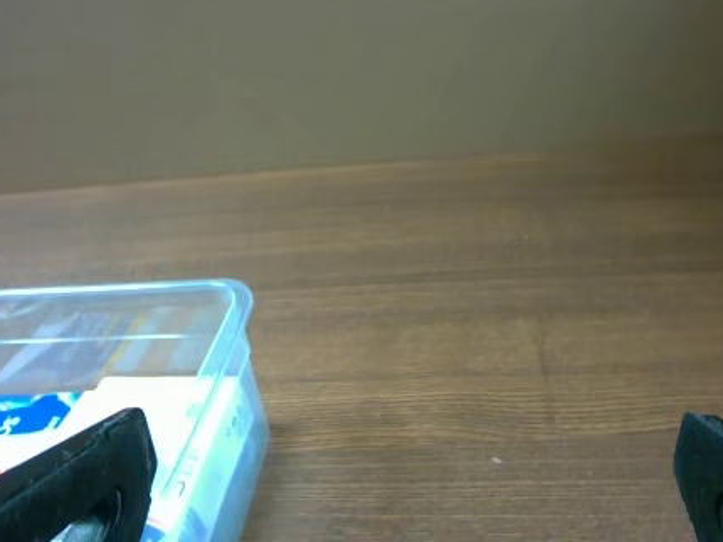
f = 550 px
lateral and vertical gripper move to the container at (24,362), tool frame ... 0.24 m to the left / 0.13 m down.
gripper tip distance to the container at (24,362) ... 0.33 m.
